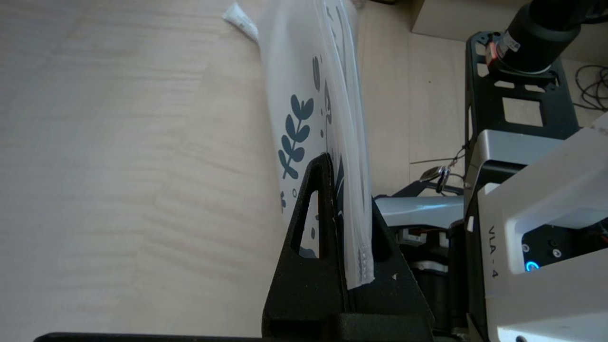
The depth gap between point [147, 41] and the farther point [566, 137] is 167 mm.
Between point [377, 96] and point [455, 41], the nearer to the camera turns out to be point [377, 96].
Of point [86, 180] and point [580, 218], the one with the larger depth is point [580, 218].
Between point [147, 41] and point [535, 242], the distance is 500 mm.
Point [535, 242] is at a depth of 394 mm.
